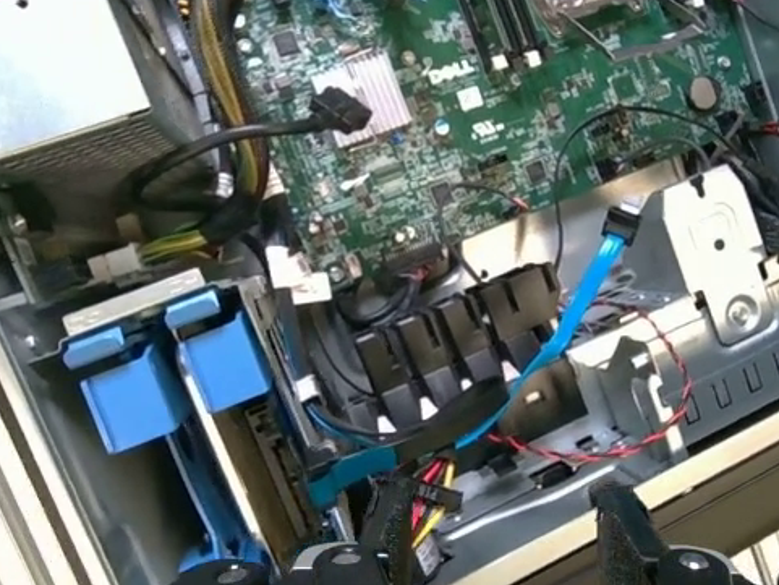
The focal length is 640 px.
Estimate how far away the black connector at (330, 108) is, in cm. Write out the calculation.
True size ~ 2.7 cm
Opposite edges: (311, 99), (365, 126)
Apparent size = sqrt((365 - 311)**2 + (126 - 99)**2) = 60 px
Distance from the camera = focal length * true size / apparent size = 640 * 2.7 / 60 = 28.8 cm
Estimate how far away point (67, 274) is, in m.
0.216
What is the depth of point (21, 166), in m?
0.206
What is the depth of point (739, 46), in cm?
41.6
